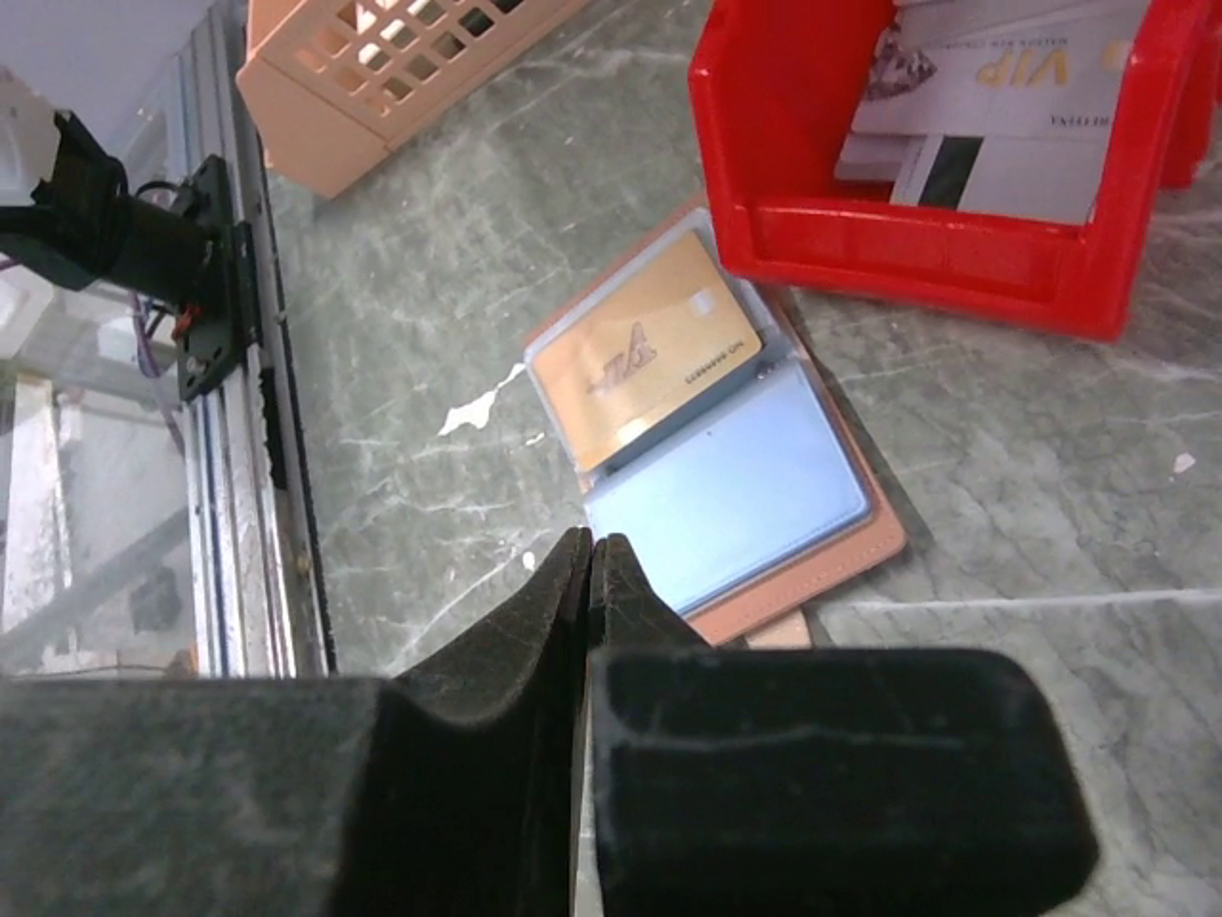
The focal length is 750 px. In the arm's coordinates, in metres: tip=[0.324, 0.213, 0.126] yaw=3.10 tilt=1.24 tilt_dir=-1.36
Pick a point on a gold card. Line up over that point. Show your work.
Gold card: pixel (673, 333)
Spot straight below the gripper: (811, 583)
Gap right in the image ≈ -0.043 m
Gap up in the image ≈ 0.092 m
Image right, in the arm's axes = (cos(yaw), sin(yaw)) = (cos(3.10), sin(3.10)) = (-0.999, 0.042)
Image up, in the arm's axes = (-sin(yaw), cos(yaw)) = (-0.042, -0.999)
Move = gap right × image right + gap up × image up = -0.043 × (-0.999, 0.042) + 0.092 × (-0.042, -0.999) = (0.039, -0.094) m
New position = tip + move = (0.324, 0.213) + (0.039, -0.094) = (0.363, 0.119) m
Length of the move = √(0.039² + (-0.094)²) = 0.102 m
Lined up to begin with (within 0.02 m)? 0.102 ≥ 0.02, so no
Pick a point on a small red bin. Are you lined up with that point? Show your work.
Small red bin: pixel (778, 65)
Spot straight below the gripper: (811, 583)
Gap right in the image ≈ 0.018 m, after correcting for the viewing angle (in raw pixels, the point is left of the landing spot)
Gap up in the image ≈ 0.153 m
Image right, in the arm's axes = (cos(yaw), sin(yaw)) = (cos(3.10), sin(3.10)) = (-0.999, 0.042)
Image up, in the arm's axes = (-sin(yaw), cos(yaw)) = (-0.042, -0.999)
Move = gap right × image right + gap up × image up = 0.018 × (-0.999, 0.042) + 0.153 × (-0.042, -0.999) = (-0.024, -0.152) m
New position = tip + move = (0.324, 0.213) + (-0.024, -0.152) = (0.300, 0.061) m
Length of the move = √((-0.024)² + (-0.152)²) = 0.154 m
Lined up (within 0.02 m)? 0.154 ≥ 0.02, so no
